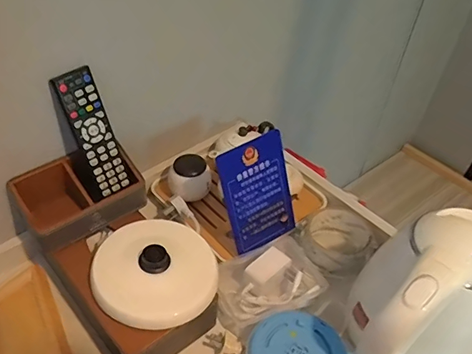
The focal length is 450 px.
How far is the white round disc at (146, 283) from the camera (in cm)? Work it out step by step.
Edge pixels: (89, 274), (218, 274)
True size ≈ 15.3 cm
Size in the image = 218 - 89 = 129 px
Depth = focal length * true size / size in the image = 450 * 15.3 / 129 = 53.4 cm
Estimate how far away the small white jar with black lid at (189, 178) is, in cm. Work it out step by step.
Edge pixels: (189, 153), (189, 202)
True size ≈ 7.3 cm
Size in the image = 202 - 153 = 49 px
Depth = focal length * true size / size in the image = 450 * 7.3 / 49 = 67.0 cm
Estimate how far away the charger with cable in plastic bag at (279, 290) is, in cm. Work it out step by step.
Edge pixels: (217, 319), (317, 267)
True size ≈ 14.6 cm
Size in the image = sqrt((317 - 217)^2 + (319 - 267)^2) = 113 px
Depth = focal length * true size / size in the image = 450 * 14.6 / 113 = 58.1 cm
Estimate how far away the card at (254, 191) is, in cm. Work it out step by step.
Edge pixels: (245, 142), (270, 241)
True size ≈ 13.3 cm
Size in the image = sqrt((270 - 245)^2 + (241 - 142)^2) = 102 px
Depth = focal length * true size / size in the image = 450 * 13.3 / 102 = 58.7 cm
